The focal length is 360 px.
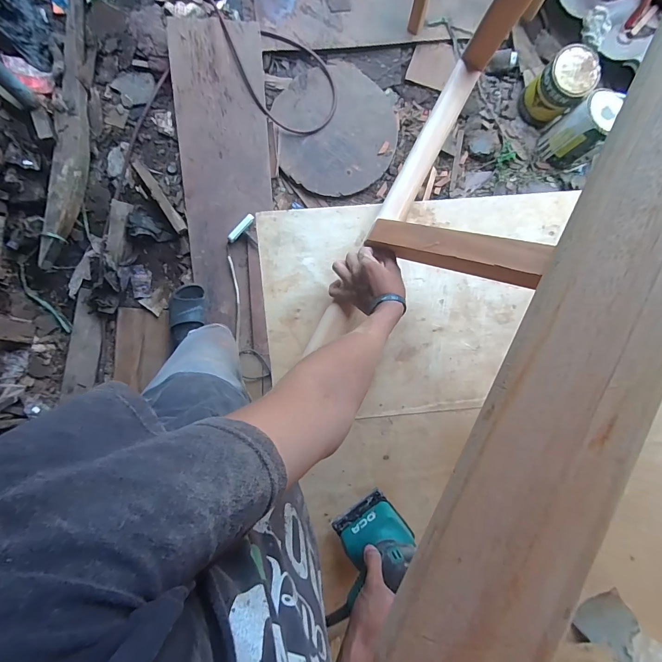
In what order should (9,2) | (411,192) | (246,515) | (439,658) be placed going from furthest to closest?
(9,2) > (411,192) > (246,515) > (439,658)

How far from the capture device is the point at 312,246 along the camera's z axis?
622 mm

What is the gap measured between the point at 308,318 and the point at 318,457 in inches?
14.94

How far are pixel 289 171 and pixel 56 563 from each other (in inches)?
53.29

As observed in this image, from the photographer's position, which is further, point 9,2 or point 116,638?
point 9,2

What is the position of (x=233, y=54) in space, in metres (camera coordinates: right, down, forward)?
(-0.325, -0.923, 1.183)

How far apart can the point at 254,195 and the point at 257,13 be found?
24.86 inches

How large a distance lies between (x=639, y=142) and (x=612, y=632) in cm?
88.8

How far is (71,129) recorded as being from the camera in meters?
1.137

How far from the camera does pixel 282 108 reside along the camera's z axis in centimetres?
127.1

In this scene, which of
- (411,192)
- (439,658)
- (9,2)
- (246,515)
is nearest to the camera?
(439,658)

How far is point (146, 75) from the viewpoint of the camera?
1198 millimetres

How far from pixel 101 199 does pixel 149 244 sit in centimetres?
21.6

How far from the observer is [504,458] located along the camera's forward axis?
11.7cm

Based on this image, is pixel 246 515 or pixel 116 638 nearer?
pixel 116 638

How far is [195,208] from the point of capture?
49.47 inches

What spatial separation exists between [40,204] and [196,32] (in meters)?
0.762

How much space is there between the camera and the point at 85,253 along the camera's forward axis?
1.269 m

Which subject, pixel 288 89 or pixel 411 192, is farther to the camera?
pixel 288 89

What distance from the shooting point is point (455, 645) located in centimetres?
10.6

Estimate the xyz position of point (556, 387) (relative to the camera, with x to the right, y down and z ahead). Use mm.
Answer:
(73, 18, 116)

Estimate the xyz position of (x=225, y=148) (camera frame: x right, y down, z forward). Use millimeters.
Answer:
(-368, -638, 1238)

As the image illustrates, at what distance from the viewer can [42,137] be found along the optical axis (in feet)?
3.615
